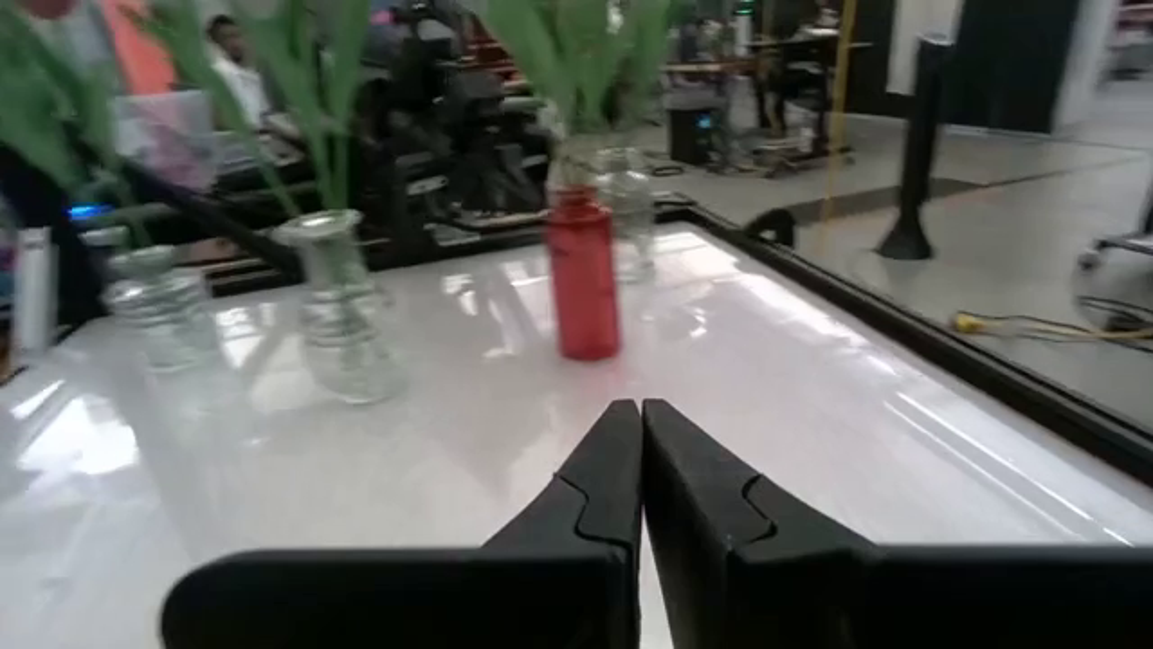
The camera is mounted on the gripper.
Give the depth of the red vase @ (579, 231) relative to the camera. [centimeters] 42.2
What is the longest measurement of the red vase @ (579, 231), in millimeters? 132
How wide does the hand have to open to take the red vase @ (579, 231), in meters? 0.046
